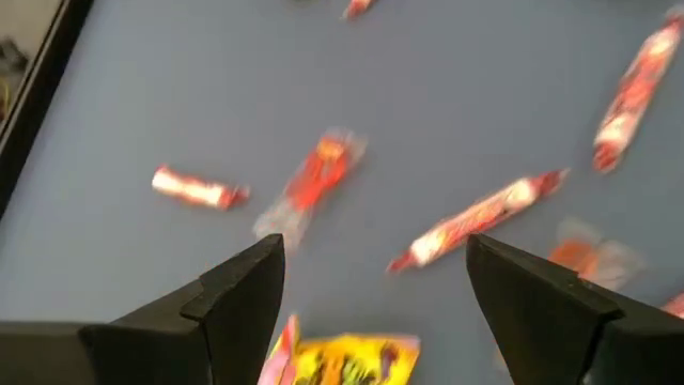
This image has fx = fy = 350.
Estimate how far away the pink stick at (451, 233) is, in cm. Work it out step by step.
Real span ~ 9.9 cm
Opposite edges: (389, 269), (564, 169)
Span in the image = sqrt((564 - 389)**2 + (269 - 169)**2) = 202 px
Distance from the camera = focal length * real span / span in the image = 350 * 9.9 / 202 = 17.2 cm
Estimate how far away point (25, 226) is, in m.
0.286
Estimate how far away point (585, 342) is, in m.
0.061
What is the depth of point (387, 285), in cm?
17.6
